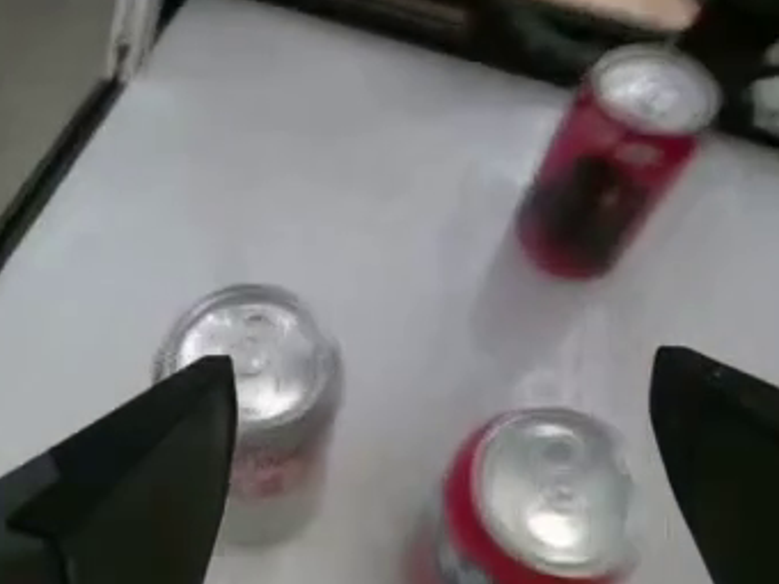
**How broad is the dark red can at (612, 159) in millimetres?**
Close to 58 millimetres.

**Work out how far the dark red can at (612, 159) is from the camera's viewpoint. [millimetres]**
Roughly 339 millimetres.

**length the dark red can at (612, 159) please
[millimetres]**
130 millimetres or so.

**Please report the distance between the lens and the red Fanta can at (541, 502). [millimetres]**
Roughly 232 millimetres.

